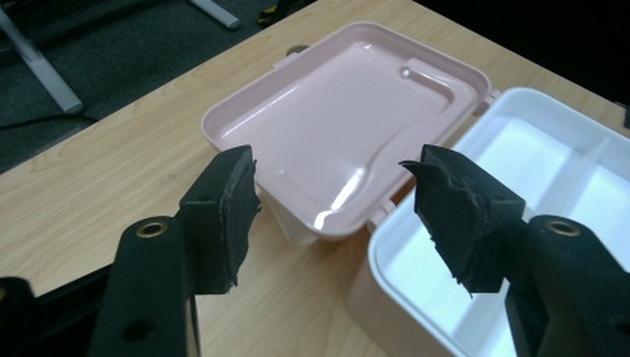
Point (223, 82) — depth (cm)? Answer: Around 43.4 centimetres
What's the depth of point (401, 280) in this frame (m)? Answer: Around 0.201 metres
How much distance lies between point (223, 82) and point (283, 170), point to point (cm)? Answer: Around 23.8 centimetres
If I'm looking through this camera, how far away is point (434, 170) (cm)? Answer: Around 9.5 centimetres
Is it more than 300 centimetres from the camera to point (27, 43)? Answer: No
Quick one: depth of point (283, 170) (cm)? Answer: Around 25.5 centimetres
